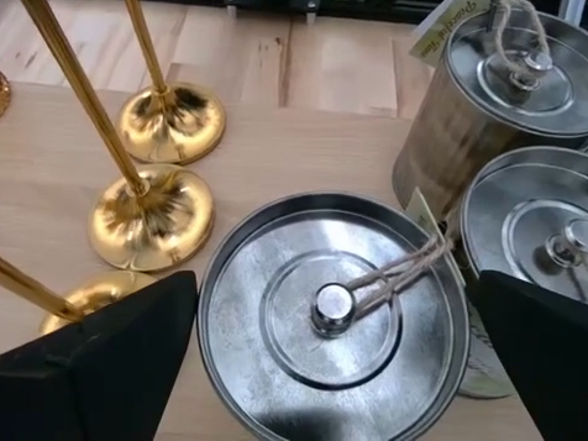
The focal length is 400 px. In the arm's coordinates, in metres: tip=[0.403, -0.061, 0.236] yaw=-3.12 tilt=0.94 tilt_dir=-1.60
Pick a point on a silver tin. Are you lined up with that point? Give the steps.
Silver tin: pixel (360, 384)
Where the gripper would land if it went straight down: (341, 292)
Offset right in the picture ~ 0.005 m
Offset up in the picture ~ -0.022 m
Picture right, in the arm's axes = (cos(yaw), sin(yaw)) = (cos(-3.12), sin(-3.12)) = (-1.000, -0.022)
Picture up, in the arm's axes = (-sin(yaw), cos(yaw)) = (0.022, -1.000)
Move = offset right * picture right + offset up * picture up = 0.005 * (-1.000, -0.022) + (-0.022) * (0.022, -1.000) = (-0.005, 0.022) m
Target = tip + move = (0.403, -0.061) + (-0.005, 0.022) = (0.398, -0.039) m
Distance to move = sqrt((-0.005)**2 + 0.022**2) = 0.023 m
Lined up (within 0.02 m)? 0.023 >= 0.02, so no
